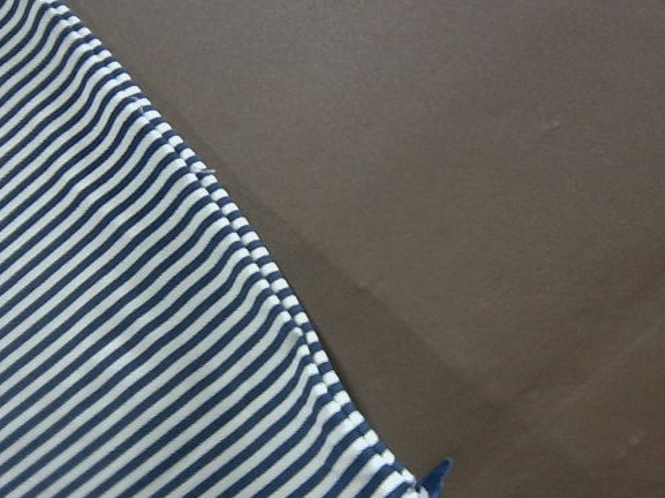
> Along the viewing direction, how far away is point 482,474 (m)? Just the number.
0.178
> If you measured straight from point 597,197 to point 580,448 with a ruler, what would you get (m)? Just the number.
0.072
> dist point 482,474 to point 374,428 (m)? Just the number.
0.033
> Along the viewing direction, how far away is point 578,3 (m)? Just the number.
0.187
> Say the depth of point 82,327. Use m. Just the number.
0.204
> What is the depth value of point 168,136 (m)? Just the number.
0.198
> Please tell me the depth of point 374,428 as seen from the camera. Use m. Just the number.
0.187
